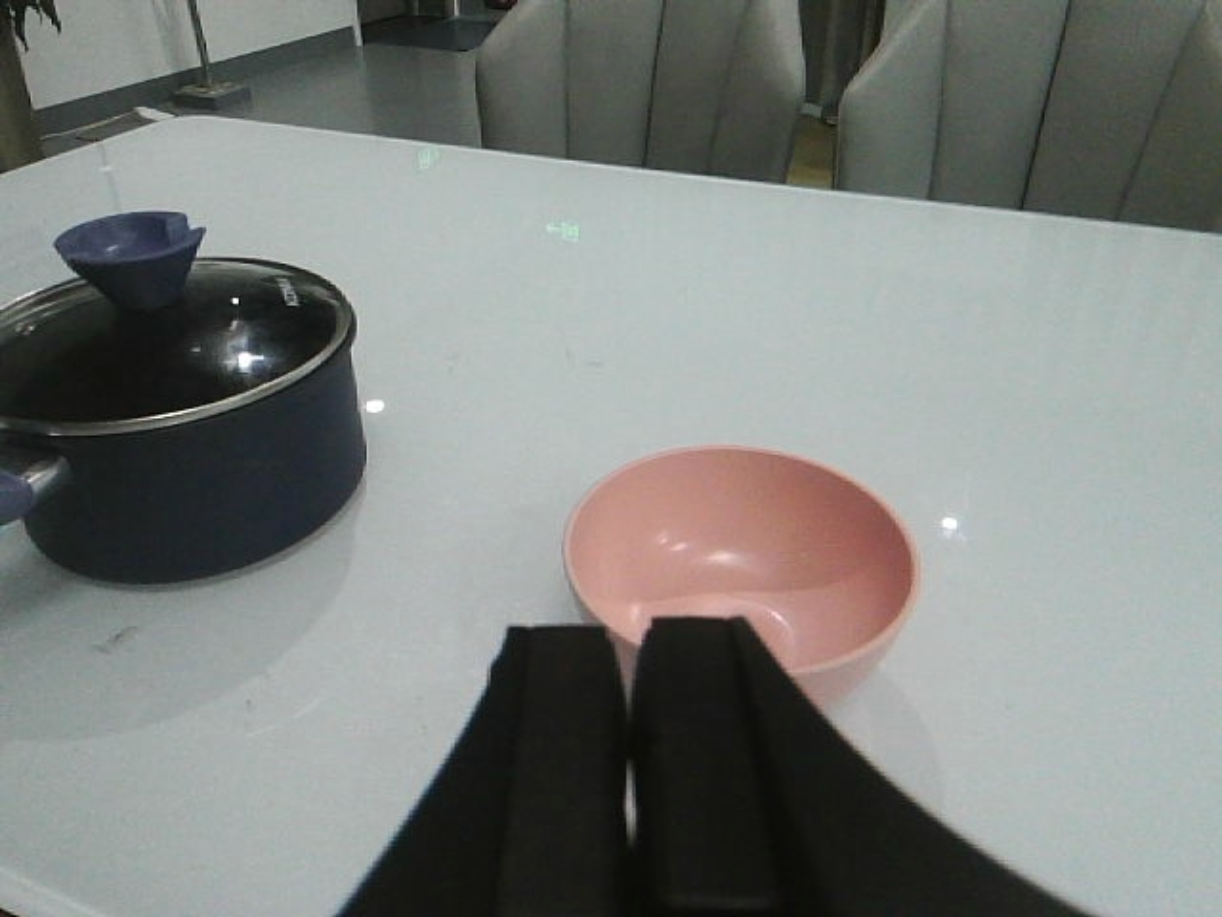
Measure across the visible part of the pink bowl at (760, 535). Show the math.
Actual size: about 13.1 cm
Edge pixels: (564, 541), (913, 595)
Size in the image = sqrt((913 - 564)^2 + (595 - 541)^2) = 353 px
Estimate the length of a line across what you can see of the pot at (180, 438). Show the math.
Actual size: about 13.6 cm
Edge pixels: (182, 281), (182, 579)
Size in the image = 579 - 281 = 298 px
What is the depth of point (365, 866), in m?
0.31
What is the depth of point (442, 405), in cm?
55.6
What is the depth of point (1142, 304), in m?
0.66
